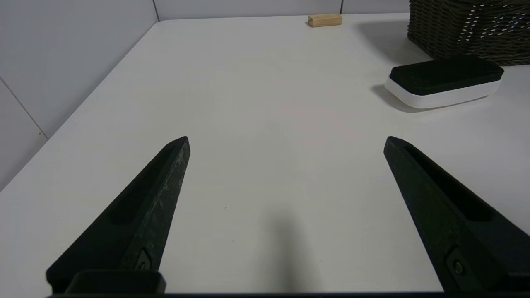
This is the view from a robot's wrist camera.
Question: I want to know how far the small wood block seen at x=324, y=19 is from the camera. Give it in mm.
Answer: The small wood block seen at x=324, y=19 sits about 514 mm away.

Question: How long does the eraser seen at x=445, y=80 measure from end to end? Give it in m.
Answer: About 0.130 m.

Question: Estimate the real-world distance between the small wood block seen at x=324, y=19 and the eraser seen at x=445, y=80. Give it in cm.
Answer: Straight line: 28.5 cm.

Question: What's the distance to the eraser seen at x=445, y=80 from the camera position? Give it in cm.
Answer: Estimated at 30.3 cm.

